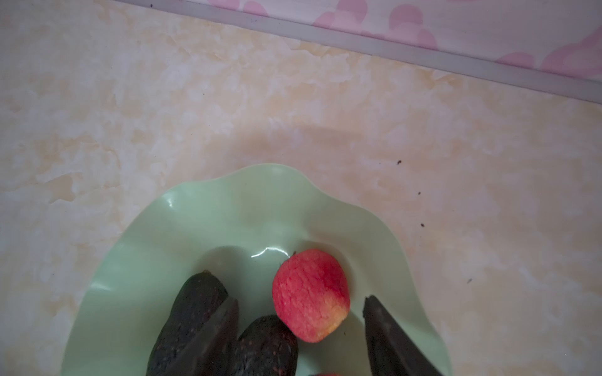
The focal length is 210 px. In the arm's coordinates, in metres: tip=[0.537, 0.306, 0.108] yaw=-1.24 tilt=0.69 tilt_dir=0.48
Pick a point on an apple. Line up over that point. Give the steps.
Apple: pixel (311, 295)
Spot straight below the gripper: (304, 287)
Offset right in the image: about 0.004 m
Offset up in the image: about -0.004 m
Image right, in the arm's axes = (cos(yaw), sin(yaw)) = (cos(-1.24), sin(-1.24)) = (0.325, -0.946)
Image up, in the arm's axes = (-sin(yaw), cos(yaw)) = (0.946, 0.325)
Move = offset right * image right + offset up * image up = 0.004 * (0.325, -0.946) + (-0.004) * (0.946, 0.325) = (-0.002, -0.005) m
Target = tip + move = (0.537, 0.306) + (-0.002, -0.005) = (0.535, 0.301) m
Length of the move = sqrt((-0.002)^2 + (-0.005)^2) = 0.005 m
Already lined up (within 0.02 m)? 0.005 < 0.02, so yes
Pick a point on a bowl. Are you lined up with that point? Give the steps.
Bowl: pixel (201, 215)
Spot straight below the gripper: (304, 287)
Offset right in the image: about -0.073 m
Offset up in the image: about 0.044 m
Image right, in the arm's axes = (cos(yaw), sin(yaw)) = (cos(-1.24), sin(-1.24)) = (0.325, -0.946)
Image up, in the arm's axes = (-sin(yaw), cos(yaw)) = (0.946, 0.325)
Move = offset right * image right + offset up * image up = -0.073 * (0.325, -0.946) + 0.044 * (0.946, 0.325) = (0.018, 0.083) m
Target = tip + move = (0.537, 0.306) + (0.018, 0.083) = (0.555, 0.389) m
Length of the move = sqrt(0.018^2 + 0.083^2) = 0.085 m
Lined up (within 0.02 m)? 0.085 >= 0.02, so no
